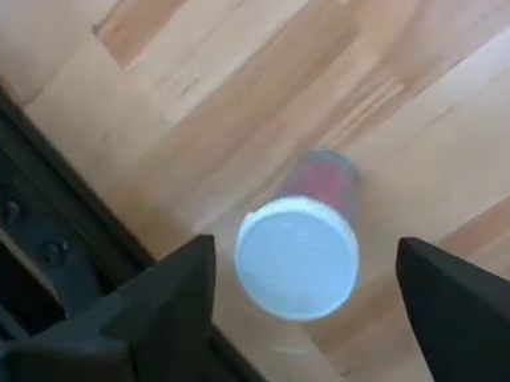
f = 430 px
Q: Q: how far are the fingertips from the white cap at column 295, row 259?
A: 2.1 centimetres
